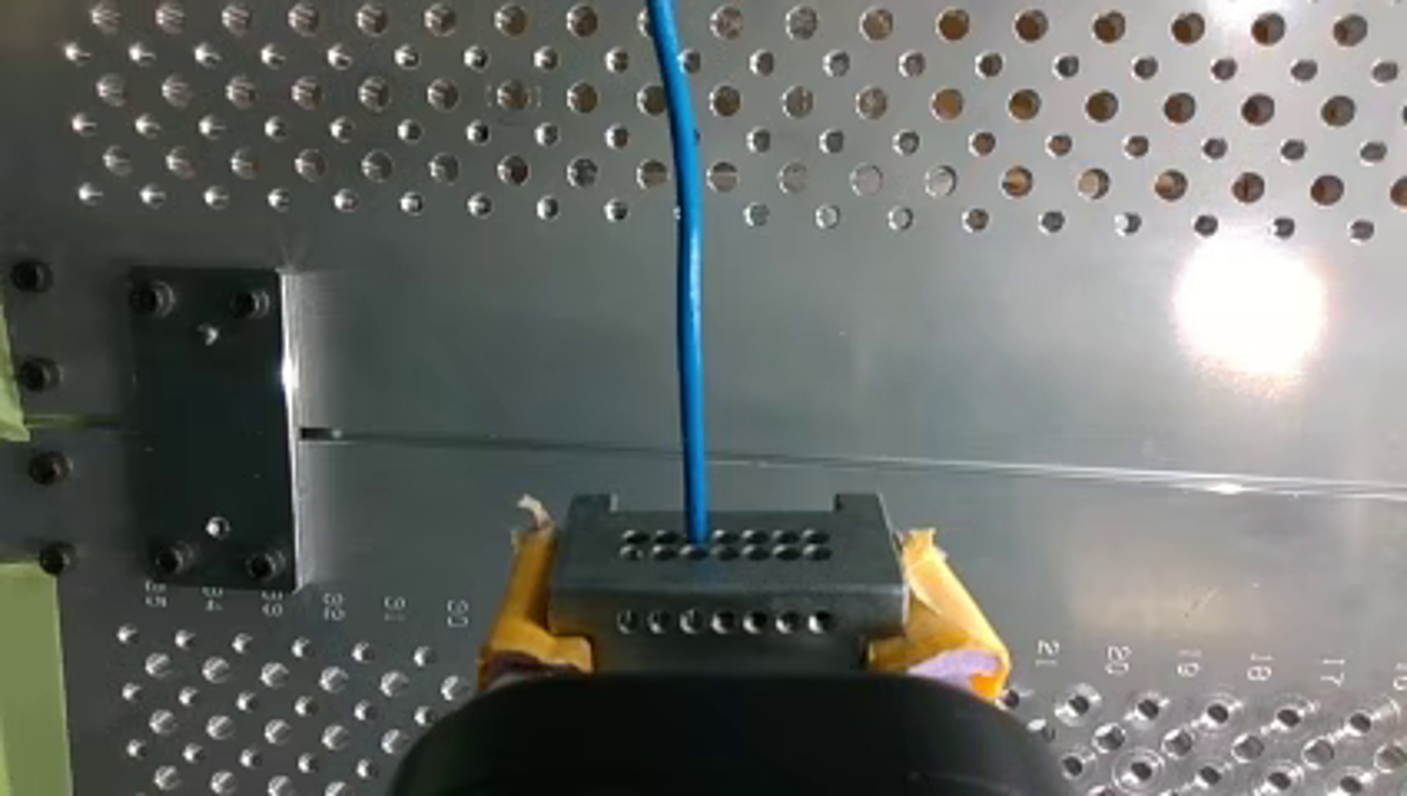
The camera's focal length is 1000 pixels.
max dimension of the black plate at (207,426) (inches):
3.8
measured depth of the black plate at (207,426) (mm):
306
